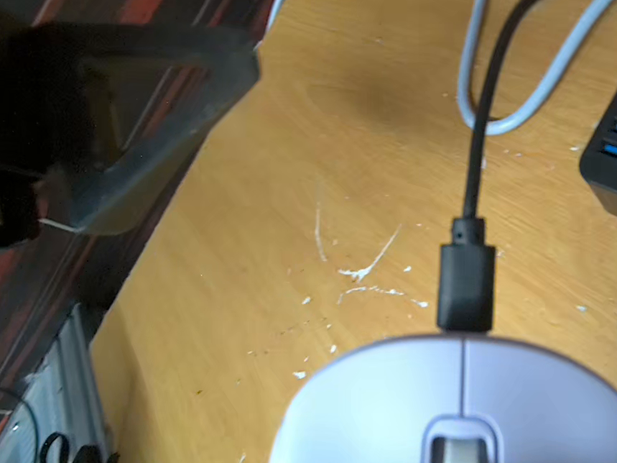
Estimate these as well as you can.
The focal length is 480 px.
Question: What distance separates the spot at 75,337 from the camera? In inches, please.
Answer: The spot at 75,337 sits about 25.3in away.

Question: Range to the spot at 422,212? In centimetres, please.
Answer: Its depth is about 27.6cm.

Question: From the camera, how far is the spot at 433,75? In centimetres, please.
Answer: The spot at 433,75 sits about 31.1cm away.

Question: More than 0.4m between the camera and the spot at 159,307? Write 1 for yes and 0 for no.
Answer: 1

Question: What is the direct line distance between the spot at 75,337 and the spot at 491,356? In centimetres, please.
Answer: The distance is about 64.8cm.

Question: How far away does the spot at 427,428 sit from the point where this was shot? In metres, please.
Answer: Approximately 0.065m.

